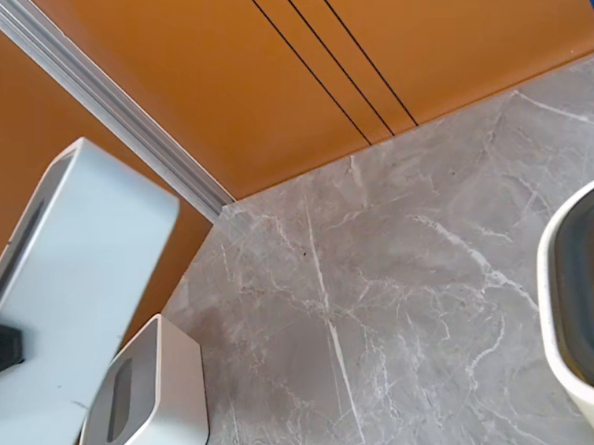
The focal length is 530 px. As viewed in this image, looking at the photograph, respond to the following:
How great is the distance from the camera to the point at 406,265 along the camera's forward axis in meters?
0.436

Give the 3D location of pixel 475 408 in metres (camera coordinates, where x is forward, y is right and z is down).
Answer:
(0.297, 0.105, 0.103)

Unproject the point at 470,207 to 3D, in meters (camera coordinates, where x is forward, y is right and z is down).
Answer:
(0.427, 0.140, -0.009)

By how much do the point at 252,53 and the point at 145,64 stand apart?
18.4 centimetres

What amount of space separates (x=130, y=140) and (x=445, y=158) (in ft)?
1.770

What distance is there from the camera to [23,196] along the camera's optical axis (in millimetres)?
749

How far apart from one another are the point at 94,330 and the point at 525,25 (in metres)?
0.432

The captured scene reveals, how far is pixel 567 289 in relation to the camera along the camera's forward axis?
0.220 meters

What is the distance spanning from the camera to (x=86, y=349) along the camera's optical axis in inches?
10.81

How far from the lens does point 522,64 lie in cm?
51.6

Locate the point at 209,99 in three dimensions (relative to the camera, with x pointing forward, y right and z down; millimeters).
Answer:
(759, -118, -150)

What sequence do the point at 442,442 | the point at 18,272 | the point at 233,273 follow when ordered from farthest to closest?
the point at 233,273
the point at 442,442
the point at 18,272

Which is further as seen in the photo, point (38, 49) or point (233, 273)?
point (38, 49)

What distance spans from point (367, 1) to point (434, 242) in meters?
0.243

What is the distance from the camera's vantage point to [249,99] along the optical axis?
720 mm

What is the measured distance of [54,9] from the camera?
30.00 inches

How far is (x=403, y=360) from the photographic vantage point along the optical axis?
1.198 feet

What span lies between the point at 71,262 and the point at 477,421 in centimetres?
23.6

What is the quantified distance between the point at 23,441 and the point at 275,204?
19.86 inches

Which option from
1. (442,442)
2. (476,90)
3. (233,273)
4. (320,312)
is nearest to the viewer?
(442,442)

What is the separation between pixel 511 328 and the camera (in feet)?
1.046

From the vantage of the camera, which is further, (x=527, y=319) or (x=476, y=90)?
(x=476, y=90)

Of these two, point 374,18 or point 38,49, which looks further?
point 38,49
